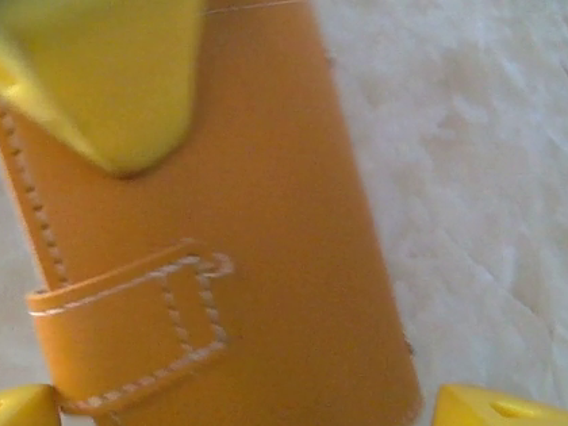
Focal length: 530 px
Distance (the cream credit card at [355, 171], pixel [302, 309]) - No cream credit card in view.
camera range to the card holder at [219, 288] - 97 mm.
